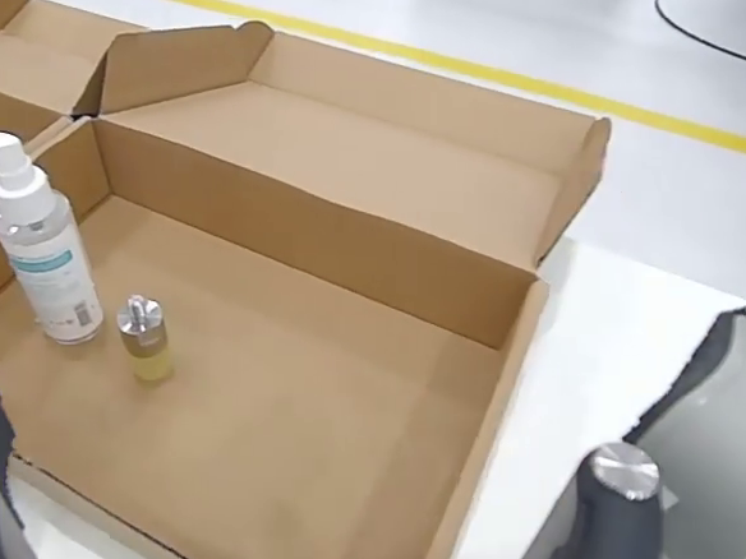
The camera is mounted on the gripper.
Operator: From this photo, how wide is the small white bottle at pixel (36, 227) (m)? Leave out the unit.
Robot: 0.038
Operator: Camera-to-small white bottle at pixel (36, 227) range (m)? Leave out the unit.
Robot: 0.310
